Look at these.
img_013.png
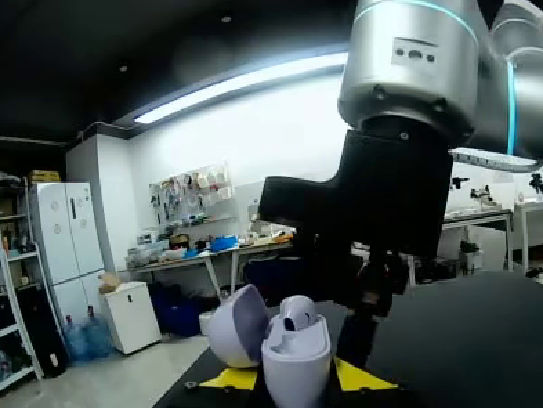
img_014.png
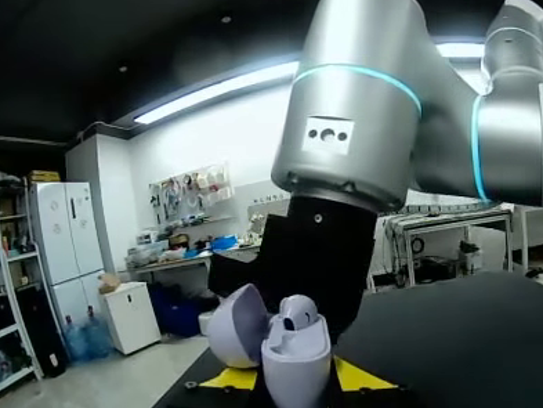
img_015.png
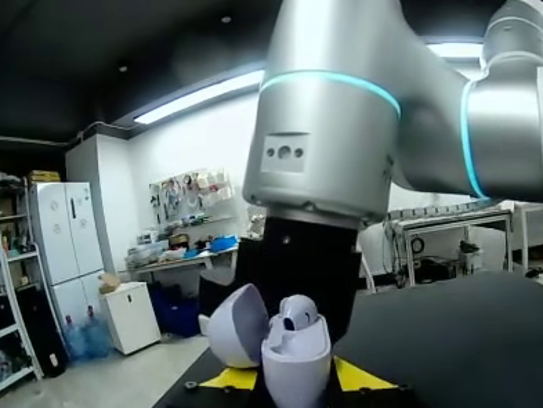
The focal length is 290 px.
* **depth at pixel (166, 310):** 2.62 m
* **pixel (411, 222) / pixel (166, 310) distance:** 2.39 m
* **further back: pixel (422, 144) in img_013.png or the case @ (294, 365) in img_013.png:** pixel (422, 144) in img_013.png
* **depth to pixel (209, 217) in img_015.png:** 3.36 m
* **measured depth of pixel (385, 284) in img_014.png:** 2.98 m
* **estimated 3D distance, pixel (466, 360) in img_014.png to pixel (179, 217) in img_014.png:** 3.52 m
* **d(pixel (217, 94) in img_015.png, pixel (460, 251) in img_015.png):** 3.10 m
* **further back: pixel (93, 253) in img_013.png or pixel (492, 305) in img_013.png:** pixel (93, 253) in img_013.png
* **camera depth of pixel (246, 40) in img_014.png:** 2.90 m
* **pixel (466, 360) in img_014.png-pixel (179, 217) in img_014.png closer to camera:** pixel (466, 360) in img_014.png
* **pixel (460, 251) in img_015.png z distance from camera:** 2.46 m
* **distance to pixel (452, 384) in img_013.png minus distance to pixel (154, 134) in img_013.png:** -3.48 m
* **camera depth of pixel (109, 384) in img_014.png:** 1.72 m
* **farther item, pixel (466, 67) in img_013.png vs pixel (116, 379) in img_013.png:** pixel (116, 379) in img_013.png
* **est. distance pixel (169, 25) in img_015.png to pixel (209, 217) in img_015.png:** 2.30 m
